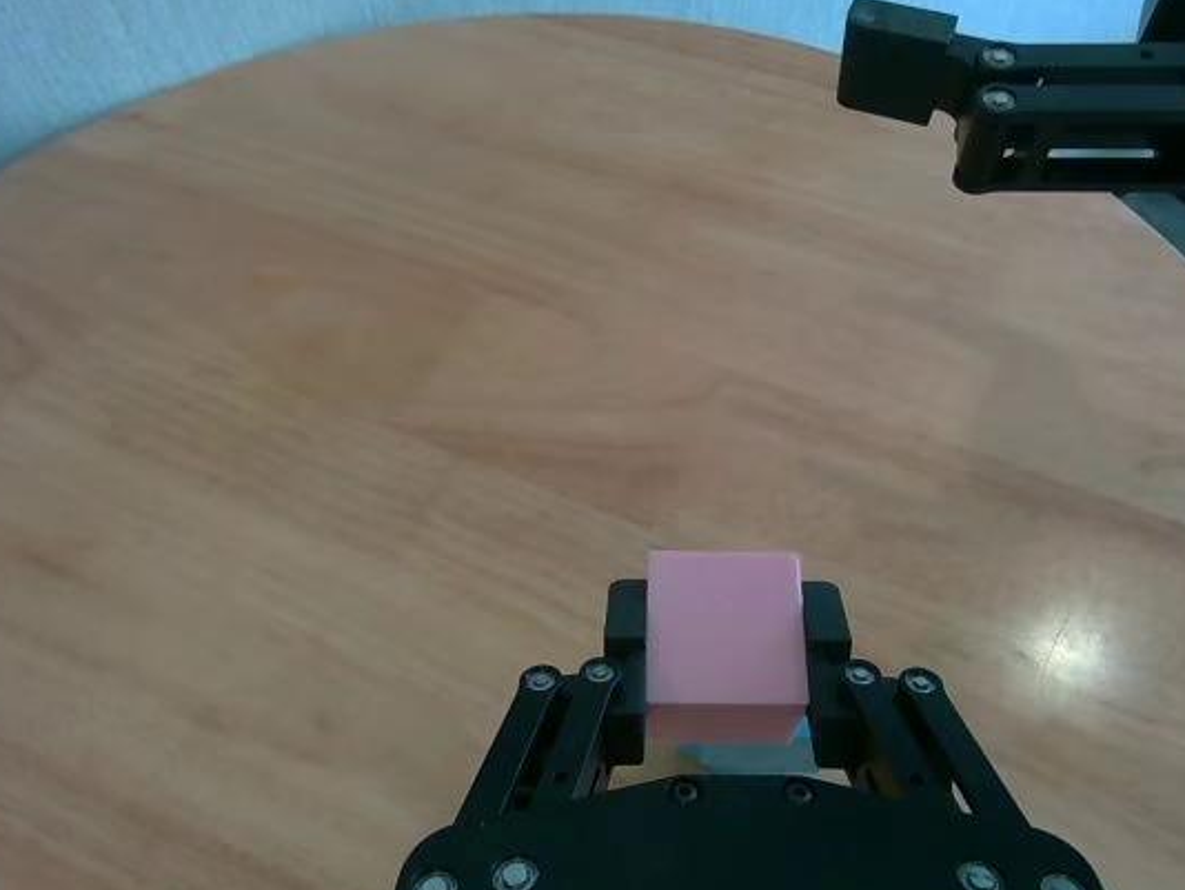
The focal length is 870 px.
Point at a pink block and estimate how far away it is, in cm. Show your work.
Position in the image: (726, 664)
Opposite edges: (726, 553), (726, 742)
Size in the image = 742 - 553 = 189 px
Real size: about 3.5 cm
Depth = focal length * real size / size in the image = 870 * 3.5 / 189 = 16.1 cm
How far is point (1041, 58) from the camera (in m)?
0.139
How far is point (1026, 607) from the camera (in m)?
0.276
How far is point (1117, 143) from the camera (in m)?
0.139
